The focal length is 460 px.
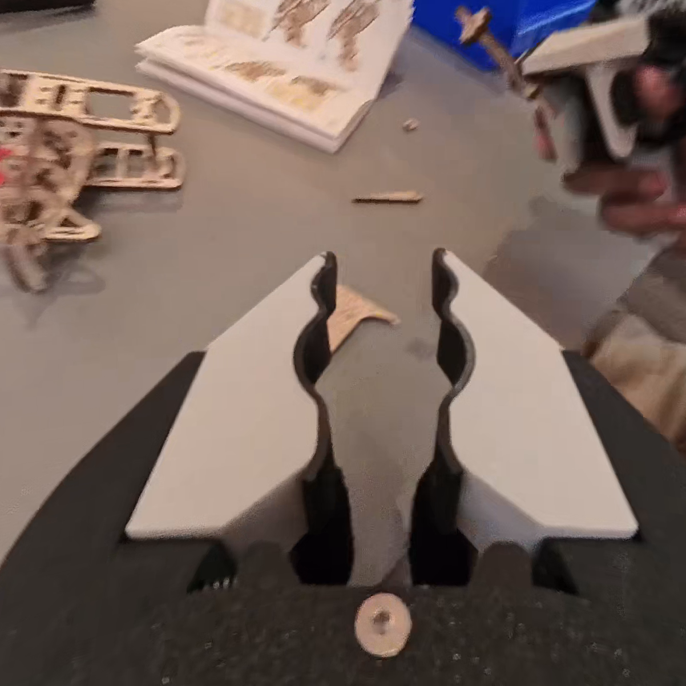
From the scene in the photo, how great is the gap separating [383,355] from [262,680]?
215 millimetres

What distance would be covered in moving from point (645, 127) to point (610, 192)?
4.1 cm

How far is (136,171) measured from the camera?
30.2 centimetres

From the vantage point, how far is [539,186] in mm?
367

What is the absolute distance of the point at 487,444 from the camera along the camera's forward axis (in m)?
0.07

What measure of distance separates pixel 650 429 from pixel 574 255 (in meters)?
0.30

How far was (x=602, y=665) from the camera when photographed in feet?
0.15

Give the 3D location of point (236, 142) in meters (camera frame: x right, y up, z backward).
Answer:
(-0.074, 0.146, -0.331)

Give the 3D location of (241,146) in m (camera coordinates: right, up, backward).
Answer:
(-0.070, 0.143, -0.331)

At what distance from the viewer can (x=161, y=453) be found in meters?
0.08

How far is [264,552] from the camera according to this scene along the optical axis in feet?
0.21

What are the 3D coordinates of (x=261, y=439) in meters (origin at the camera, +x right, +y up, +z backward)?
(-0.013, -0.015, -0.079)

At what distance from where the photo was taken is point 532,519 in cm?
6.4

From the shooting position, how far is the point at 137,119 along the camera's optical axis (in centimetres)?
25.9

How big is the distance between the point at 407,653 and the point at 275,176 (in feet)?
1.03

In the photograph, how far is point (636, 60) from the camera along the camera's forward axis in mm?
192
